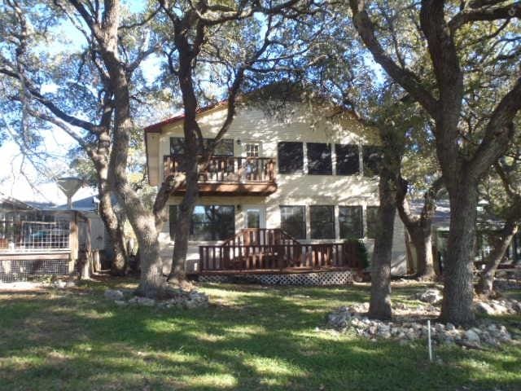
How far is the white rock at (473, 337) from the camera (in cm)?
717.2
